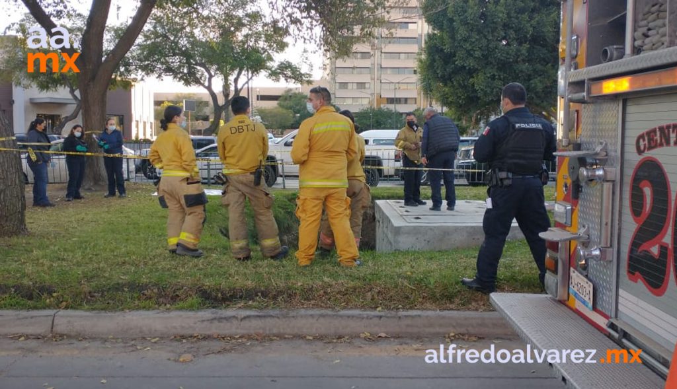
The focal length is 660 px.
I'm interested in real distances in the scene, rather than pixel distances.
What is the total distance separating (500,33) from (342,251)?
67.3ft

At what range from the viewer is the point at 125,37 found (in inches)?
576

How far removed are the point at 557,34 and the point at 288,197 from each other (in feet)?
55.1

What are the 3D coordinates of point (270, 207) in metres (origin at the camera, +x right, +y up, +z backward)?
(-0.75, -0.14, -7.27)

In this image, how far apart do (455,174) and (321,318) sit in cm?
1382

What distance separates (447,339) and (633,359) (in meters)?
2.26

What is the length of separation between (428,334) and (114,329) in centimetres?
261

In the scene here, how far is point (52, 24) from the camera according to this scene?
1426 centimetres

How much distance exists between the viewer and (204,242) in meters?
8.47

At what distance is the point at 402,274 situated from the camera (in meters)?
6.37

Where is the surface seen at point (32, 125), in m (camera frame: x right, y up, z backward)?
(-5.93, 1.35, -12.73)

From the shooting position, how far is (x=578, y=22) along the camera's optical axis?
12.8 feet

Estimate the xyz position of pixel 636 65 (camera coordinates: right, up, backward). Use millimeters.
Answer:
(1407, 609, -3100)

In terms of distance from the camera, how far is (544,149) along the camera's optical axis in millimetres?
5555

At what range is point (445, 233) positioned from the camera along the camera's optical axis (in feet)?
27.9

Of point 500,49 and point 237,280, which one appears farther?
point 500,49

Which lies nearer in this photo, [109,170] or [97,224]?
[97,224]

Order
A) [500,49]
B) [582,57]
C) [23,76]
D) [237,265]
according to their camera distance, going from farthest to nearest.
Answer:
[23,76] > [500,49] > [237,265] > [582,57]

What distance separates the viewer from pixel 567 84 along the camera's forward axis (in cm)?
389

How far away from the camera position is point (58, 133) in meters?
39.2

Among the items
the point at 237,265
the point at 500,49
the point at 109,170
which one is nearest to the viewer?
the point at 237,265

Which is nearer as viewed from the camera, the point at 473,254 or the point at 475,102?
the point at 473,254

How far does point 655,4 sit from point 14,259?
6531mm
